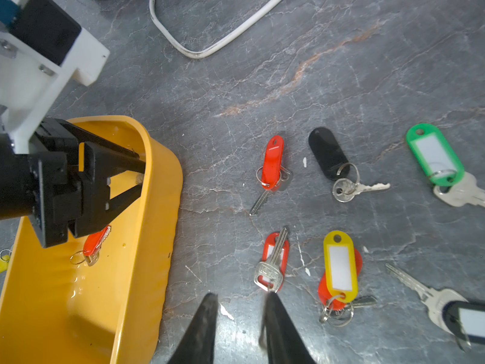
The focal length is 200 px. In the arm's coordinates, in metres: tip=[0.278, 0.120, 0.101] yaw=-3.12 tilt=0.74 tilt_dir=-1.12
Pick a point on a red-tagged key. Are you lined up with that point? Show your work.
Red-tagged key: at (324, 294)
Where the gripper would land if it went straight down: (279, 262)
Error right in the image ≈ 0.036 m
Error up in the image ≈ -0.020 m
Image right, in the arm's axes = (cos(yaw), sin(yaw)) = (cos(-3.12), sin(-3.12)) = (-1.000, -0.022)
Image up, in the arm's axes = (-sin(yaw), cos(yaw)) = (0.022, -1.000)
Move = error right × image right + error up × image up = 0.036 × (-1.000, -0.022) + (-0.020) × (0.022, -1.000) = (-0.036, 0.019) m
Target = tip + move = (0.278, 0.120) + (-0.036, 0.019) = (0.242, 0.139) m
Length of the move = √((-0.036)² + 0.019²) = 0.041 m
Lined up (within 0.02 m)? 0.041 ≥ 0.02, so no
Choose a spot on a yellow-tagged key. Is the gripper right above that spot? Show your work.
Yellow-tagged key: at (338, 245)
Where the gripper would land if it went straight down: (279, 262)
Error right in the image ≈ 0.048 m
Error up in the image ≈ 0.016 m
Image right, in the arm's axes = (cos(yaw), sin(yaw)) = (cos(-3.12), sin(-3.12)) = (-1.000, -0.022)
Image up, in the arm's axes = (-sin(yaw), cos(yaw)) = (0.022, -1.000)
Move = error right × image right + error up × image up = 0.048 × (-1.000, -0.022) + 0.016 × (0.022, -1.000) = (-0.048, -0.017) m
Target = tip + move = (0.278, 0.120) + (-0.048, -0.017) = (0.230, 0.103) m
Length of the move = √((-0.048)² + (-0.017)²) = 0.051 m
Lined up (within 0.02 m)? 0.051 ≥ 0.02, so no
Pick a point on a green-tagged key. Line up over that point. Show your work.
Green-tagged key: at (439, 162)
Where the gripper would land if it went straight down: (279, 262)
Error right in the image ≈ 0.122 m
Error up in the image ≈ 0.074 m
Image right, in the arm's axes = (cos(yaw), sin(yaw)) = (cos(-3.12), sin(-3.12)) = (-1.000, -0.022)
Image up, in the arm's axes = (-sin(yaw), cos(yaw)) = (0.022, -1.000)
Move = error right × image right + error up × image up = 0.122 × (-1.000, -0.022) + 0.074 × (0.022, -1.000) = (-0.120, -0.077) m
Target = tip + move = (0.278, 0.120) + (-0.120, -0.077) = (0.158, 0.043) m
Length of the move = √((-0.120)² + (-0.077)²) = 0.143 m
Lined up before the move (within 0.02 m)? 0.143 ≥ 0.02, so no
